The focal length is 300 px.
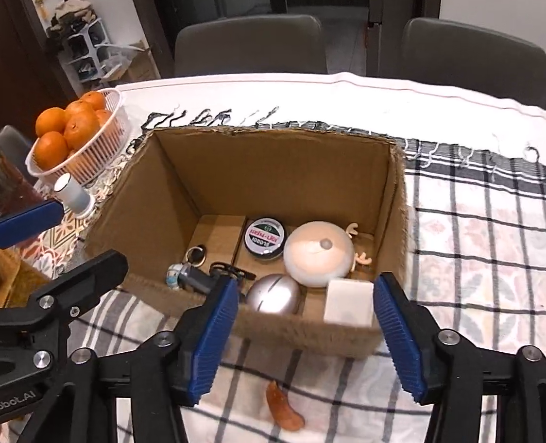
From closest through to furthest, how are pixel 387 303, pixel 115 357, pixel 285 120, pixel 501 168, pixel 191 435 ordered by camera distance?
pixel 115 357, pixel 387 303, pixel 191 435, pixel 501 168, pixel 285 120

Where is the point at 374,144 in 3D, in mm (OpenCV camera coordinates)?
(81, -62, 224)

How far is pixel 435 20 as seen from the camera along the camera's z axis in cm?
45.2

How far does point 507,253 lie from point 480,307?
85 mm

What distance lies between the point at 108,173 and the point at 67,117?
0.463 feet

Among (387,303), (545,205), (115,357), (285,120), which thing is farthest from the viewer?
(285,120)

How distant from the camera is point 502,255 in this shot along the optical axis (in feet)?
0.931

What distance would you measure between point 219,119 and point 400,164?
39.5cm

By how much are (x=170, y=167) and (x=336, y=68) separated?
1940 mm

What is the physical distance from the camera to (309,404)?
0.818 ft

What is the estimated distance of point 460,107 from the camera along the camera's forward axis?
0.438 metres

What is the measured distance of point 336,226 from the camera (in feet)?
1.002

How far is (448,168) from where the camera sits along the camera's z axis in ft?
1.214

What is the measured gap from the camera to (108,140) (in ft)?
1.570

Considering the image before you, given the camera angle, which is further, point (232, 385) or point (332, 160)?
point (232, 385)

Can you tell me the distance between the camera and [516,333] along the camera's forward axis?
9.11 inches

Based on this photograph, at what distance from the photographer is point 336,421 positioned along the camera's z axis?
235 mm

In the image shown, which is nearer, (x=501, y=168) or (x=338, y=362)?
(x=338, y=362)

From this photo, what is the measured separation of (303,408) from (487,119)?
0.534 metres

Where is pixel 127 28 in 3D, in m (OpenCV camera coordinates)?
(-0.925, -1.134, 1.380)

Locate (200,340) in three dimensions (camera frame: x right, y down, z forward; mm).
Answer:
(-23, 37, 86)

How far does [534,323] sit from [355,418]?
22.8cm

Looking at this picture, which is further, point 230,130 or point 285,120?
point 285,120
